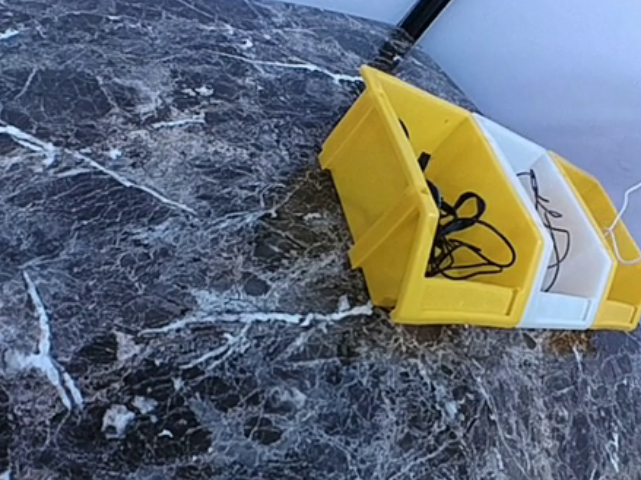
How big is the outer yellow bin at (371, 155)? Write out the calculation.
Real size ≈ 18.5 cm
Opposite edges: (356, 100), (494, 326)
Apparent size = sqrt((494 - 356)^2 + (326 - 100)^2) = 265 px
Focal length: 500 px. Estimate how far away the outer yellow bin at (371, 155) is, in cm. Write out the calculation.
Depth = focal length * real size / apparent size = 500 * 18.5 / 265 = 34.9 cm
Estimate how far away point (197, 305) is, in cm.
25.0
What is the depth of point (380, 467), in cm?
25.5
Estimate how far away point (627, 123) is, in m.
0.60
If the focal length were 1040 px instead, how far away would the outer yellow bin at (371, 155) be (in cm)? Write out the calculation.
Depth = focal length * real size / apparent size = 1040 * 18.5 / 265 = 72.6 cm
